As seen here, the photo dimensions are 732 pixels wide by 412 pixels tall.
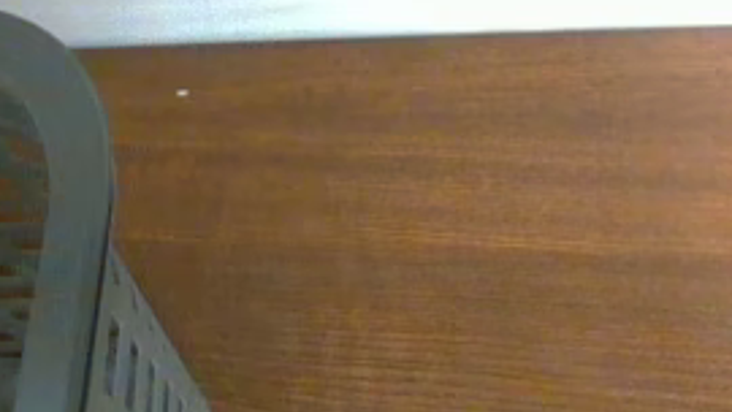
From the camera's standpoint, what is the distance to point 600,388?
466mm

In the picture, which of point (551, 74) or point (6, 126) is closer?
point (6, 126)

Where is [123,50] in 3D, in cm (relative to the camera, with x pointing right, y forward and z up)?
(-17.4, 62.4, 11.1)

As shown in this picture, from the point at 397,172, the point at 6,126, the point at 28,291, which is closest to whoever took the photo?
the point at 6,126

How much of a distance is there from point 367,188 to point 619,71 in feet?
0.55

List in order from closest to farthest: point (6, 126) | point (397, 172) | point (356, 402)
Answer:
point (6, 126)
point (356, 402)
point (397, 172)

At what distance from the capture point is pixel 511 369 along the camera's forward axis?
477mm

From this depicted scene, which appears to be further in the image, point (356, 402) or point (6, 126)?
point (356, 402)

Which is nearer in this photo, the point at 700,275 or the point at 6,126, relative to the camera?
the point at 6,126

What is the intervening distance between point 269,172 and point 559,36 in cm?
20.0

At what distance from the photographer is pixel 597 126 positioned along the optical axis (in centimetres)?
53.9

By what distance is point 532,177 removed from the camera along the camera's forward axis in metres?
0.53

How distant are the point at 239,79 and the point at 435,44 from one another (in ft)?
0.43

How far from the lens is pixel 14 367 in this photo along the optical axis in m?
0.50

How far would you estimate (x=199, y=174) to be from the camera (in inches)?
22.27

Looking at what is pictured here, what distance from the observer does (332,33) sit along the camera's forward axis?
0.60 metres

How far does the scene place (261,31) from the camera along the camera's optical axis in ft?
1.99

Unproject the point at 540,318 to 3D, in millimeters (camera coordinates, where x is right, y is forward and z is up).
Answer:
(94, 489, -62)

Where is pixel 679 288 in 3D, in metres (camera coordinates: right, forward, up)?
(0.166, 0.486, -0.045)

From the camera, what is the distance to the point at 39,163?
0.908 feet

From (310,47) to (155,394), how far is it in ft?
1.07

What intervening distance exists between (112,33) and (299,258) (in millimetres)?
229

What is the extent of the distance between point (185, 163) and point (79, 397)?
378 millimetres
